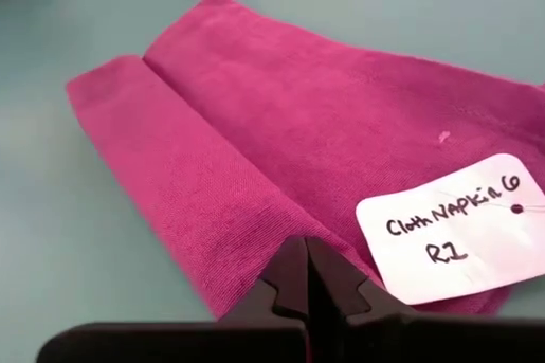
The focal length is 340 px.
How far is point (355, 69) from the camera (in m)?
0.182
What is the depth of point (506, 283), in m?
0.110
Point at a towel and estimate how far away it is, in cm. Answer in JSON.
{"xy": [265, 123], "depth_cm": 18.0}
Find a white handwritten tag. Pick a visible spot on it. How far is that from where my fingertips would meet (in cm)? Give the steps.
Where the fingertips would meet: pixel (298, 250), depth ≈ 10.9 cm
White handwritten tag: pixel (469, 234), depth ≈ 12.0 cm
Ahead = object depth − fingertip depth = 12.0 − 10.9 = 1.1 cm
Right of the fingertips ≈ 6.1 cm
Down from the fingertips ≈ -0.4 cm
Total distance = √(ahead² + right² + down²) = √(1.1² + 6.1² + (-0.4)²) = 6.2 cm
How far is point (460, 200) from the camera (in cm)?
12.7
